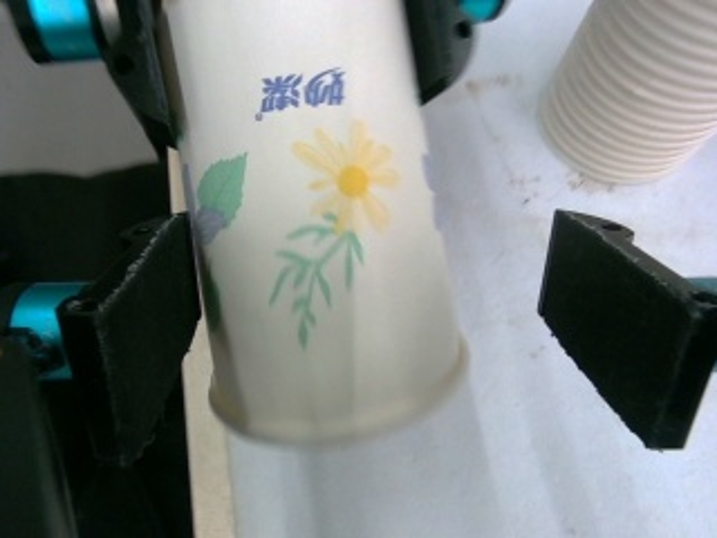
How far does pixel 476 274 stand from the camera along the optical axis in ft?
0.681

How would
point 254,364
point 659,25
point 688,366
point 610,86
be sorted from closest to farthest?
point 688,366, point 254,364, point 659,25, point 610,86

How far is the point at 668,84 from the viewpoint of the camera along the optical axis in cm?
18.4

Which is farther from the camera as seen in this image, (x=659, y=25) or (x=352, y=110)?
(x=659, y=25)

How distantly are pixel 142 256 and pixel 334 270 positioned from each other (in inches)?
1.77

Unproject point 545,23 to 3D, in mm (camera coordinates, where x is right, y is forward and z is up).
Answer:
(104, 277, 138)

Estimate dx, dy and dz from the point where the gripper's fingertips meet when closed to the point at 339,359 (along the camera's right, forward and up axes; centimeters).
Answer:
(-0.7, 0.3, -1.5)

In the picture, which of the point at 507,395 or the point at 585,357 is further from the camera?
the point at 507,395

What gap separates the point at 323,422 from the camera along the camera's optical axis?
4.53 inches

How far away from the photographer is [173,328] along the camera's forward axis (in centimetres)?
9.7

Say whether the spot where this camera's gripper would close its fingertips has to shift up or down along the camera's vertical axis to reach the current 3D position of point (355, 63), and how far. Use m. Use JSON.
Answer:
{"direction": "up", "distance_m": 0.057}

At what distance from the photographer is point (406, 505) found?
0.168 m

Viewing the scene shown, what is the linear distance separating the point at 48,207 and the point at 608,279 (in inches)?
13.65

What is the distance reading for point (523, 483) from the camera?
173mm

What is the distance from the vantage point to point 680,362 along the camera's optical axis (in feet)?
0.242

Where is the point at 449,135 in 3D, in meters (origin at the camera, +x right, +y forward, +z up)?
(0.044, 0.239, 0.065)

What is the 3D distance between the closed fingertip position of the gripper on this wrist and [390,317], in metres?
0.010

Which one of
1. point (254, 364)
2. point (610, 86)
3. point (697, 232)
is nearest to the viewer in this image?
point (254, 364)

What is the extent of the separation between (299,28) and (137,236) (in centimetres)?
6.4

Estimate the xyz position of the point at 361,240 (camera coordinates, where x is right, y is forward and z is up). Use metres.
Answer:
(0.001, 0.117, 0.007)

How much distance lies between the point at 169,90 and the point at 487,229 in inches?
5.57

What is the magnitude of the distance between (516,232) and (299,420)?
0.465 ft

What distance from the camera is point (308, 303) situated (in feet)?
0.379

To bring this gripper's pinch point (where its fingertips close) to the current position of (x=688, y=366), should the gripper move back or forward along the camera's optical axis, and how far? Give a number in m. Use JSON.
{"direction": "back", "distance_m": 0.039}

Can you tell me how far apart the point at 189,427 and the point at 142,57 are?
0.125 m

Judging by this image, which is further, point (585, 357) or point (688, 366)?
point (585, 357)

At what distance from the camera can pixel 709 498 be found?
0.174 metres
